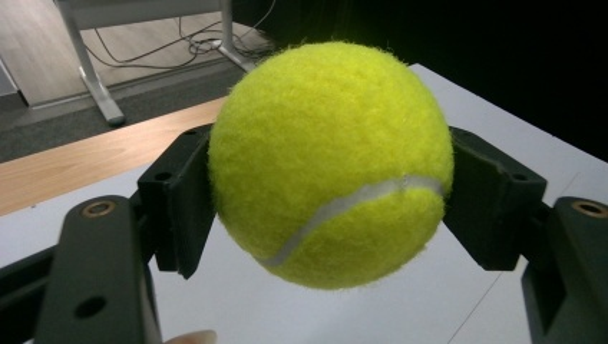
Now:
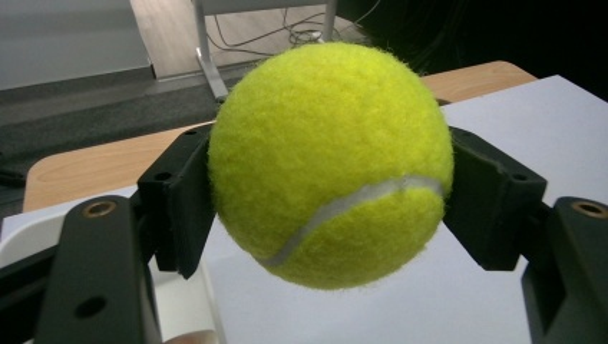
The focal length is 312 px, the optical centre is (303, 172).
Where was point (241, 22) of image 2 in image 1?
[133, 35]
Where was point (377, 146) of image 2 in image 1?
moved
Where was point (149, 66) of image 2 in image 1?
[17, 93]
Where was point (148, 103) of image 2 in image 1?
[20, 136]
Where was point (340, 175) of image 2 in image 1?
moved
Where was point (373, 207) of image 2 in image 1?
moved
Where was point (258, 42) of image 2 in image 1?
[155, 55]
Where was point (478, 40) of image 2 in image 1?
[367, 37]
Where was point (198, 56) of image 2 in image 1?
[82, 76]
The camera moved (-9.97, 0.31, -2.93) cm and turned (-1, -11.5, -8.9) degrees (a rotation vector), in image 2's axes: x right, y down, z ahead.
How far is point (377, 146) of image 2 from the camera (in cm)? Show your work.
Match in image 1: it moved, so can't triangulate
Depth by eye ≈ 6.9 cm
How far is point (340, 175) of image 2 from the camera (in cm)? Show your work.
Match in image 1: it moved, so can't triangulate
Depth by eye ≈ 6.9 cm
